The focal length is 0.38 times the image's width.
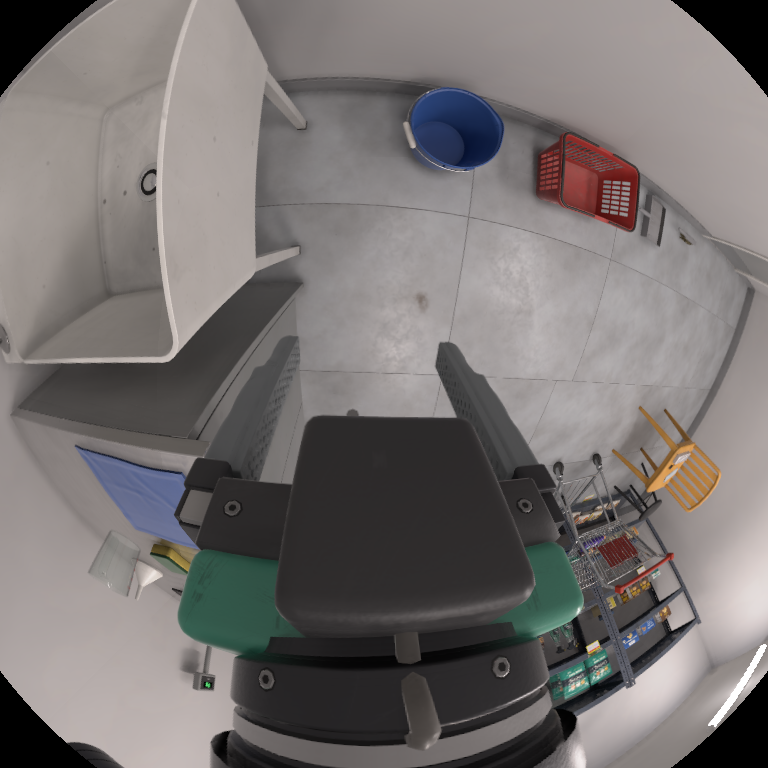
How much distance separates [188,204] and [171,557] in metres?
0.664

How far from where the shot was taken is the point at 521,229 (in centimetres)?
97.4

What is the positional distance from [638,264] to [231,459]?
6.000ft

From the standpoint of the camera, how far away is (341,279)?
1.062 metres

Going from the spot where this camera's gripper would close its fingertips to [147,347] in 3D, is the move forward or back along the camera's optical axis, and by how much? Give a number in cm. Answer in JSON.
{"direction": "forward", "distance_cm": 11.9}

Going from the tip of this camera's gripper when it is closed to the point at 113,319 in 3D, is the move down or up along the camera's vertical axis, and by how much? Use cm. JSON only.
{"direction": "up", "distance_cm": 10.1}

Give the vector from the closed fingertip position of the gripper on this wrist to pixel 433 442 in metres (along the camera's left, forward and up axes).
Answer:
(-0.017, -0.121, -0.029)

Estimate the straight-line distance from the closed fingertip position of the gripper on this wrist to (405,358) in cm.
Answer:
110.8

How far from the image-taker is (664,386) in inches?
59.51

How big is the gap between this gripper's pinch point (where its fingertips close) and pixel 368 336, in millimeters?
1049

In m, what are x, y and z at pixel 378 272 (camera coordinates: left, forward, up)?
(0.021, 1.057, 0.429)

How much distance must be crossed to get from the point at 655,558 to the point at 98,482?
14.543ft

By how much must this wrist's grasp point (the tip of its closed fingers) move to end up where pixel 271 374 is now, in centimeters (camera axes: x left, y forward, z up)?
(4.1, -4.7, -1.5)

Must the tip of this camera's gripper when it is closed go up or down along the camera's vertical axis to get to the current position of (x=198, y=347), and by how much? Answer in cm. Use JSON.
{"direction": "up", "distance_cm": 5.9}

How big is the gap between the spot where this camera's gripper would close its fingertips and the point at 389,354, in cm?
108.9

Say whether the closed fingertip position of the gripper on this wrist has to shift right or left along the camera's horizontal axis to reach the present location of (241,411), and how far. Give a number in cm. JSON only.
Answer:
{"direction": "left", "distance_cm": 4.4}

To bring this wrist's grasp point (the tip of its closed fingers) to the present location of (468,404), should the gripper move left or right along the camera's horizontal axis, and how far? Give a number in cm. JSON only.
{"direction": "right", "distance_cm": 4.4}

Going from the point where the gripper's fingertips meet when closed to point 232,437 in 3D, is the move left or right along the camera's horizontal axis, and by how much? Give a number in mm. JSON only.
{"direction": "left", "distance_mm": 41}

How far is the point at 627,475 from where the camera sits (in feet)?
6.920

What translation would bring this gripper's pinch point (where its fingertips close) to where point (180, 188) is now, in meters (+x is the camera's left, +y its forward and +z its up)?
(0.212, 0.039, 0.192)
